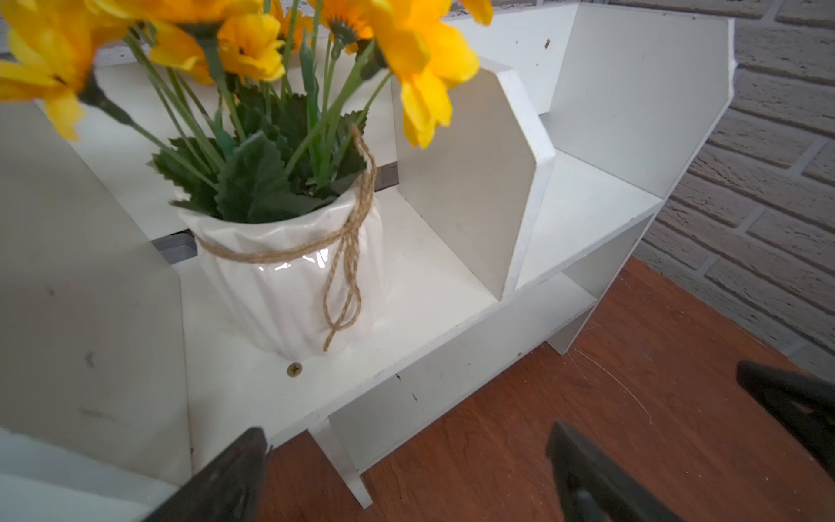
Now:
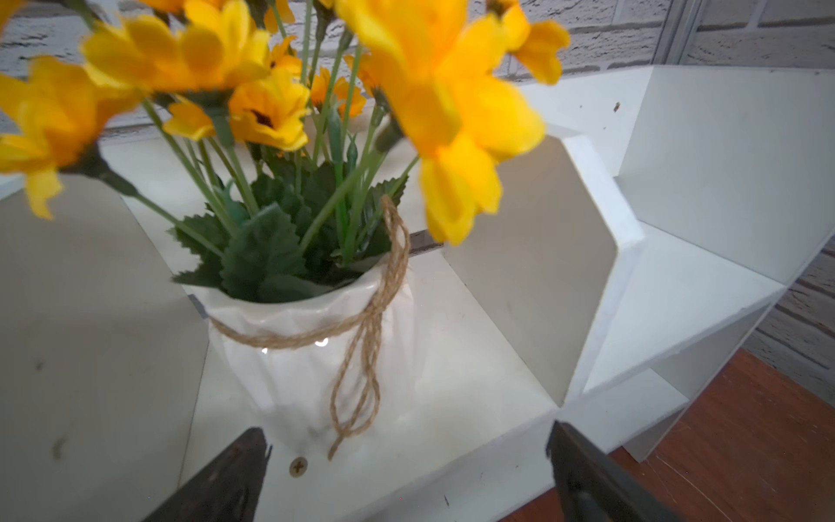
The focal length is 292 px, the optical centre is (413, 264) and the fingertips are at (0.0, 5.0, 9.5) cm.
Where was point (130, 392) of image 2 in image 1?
[128, 320]
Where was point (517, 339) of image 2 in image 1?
[465, 255]
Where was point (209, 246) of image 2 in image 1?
[199, 174]
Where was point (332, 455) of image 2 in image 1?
[326, 348]
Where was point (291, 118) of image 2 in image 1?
[268, 49]
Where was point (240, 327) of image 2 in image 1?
[237, 246]
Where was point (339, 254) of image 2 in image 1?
[313, 182]
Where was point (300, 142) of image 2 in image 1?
[278, 73]
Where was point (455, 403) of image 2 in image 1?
[420, 307]
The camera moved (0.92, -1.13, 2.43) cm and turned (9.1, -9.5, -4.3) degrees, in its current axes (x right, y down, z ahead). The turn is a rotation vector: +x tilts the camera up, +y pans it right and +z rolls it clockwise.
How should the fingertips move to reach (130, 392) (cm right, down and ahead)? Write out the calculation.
Same point in image 1: (128, 320)
Lens distortion: small
Corrected for the turn = (128, 320) rotated by (-9.1, 9.5, 4.3) degrees = (198, 341)
Disparity in x = 198 - 130 = 68 px
Pixels from centre = 198 - 413 = -215 px
Depth = (focal length · move right - pixels from centre · move ahead) / disparity = (292 · 0.92 - (-215) · 2.43) / 68 = (268.64 - (-522.45)) / 68 = 791.09 / 68 = 11.6 cm
Right of the camera ≈ -11.3 cm
Down from the camera ≈ 4.7 cm
Offset = (right, down, depth) - fingertips = (-11.3, 4.7, 11.6) - (0.0, 5.0, 9.5) = (-11.3, -0.3, 2.1) cm
If I closed now, would that point be between the fingertips? no
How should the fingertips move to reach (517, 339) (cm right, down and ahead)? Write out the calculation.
Same point in image 1: (465, 255)
Lens distortion: small, but non-square pixels can throw off triangulation
Depth ≈ 17.1 cm
Right of the camera ≈ 6.1 cm
Down from the camera ≈ 4.1 cm
Offset = (right, down, depth) - fingertips = (6.1, 4.1, 17.1) - (0.0, 5.0, 9.5) = (6.1, -0.9, 7.6) cm
If I closed now, would that point be between the fingertips? no
